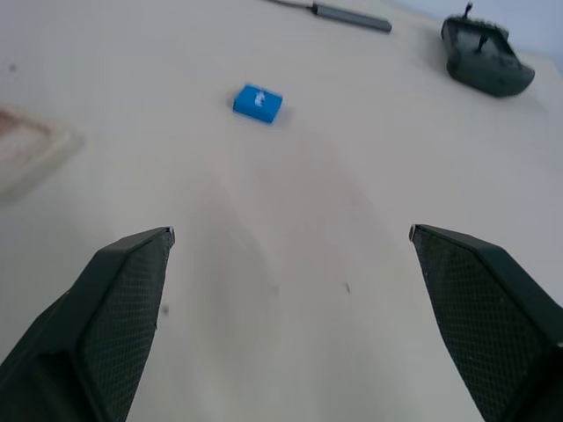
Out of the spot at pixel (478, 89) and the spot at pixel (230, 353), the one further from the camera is the spot at pixel (478, 89).
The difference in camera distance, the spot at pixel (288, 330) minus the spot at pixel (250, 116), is -108 mm.
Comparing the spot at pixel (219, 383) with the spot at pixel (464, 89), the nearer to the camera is the spot at pixel (219, 383).
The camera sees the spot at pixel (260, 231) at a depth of 193 mm.
